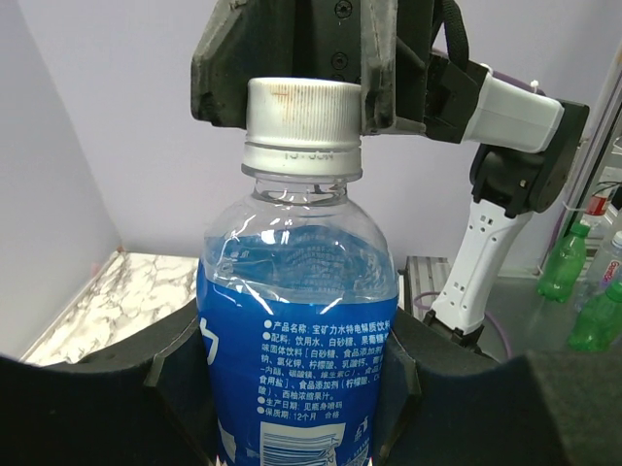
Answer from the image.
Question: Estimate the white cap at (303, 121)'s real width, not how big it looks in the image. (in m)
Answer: I'd say 0.028 meters.

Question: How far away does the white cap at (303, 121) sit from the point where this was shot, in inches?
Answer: Somewhere near 3.4 inches.

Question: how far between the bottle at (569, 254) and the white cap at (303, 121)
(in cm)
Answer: 82.7 centimeters

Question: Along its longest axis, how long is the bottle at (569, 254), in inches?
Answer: around 6.4 inches

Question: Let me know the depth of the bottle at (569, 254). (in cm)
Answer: 74.1 centimeters, roughly.

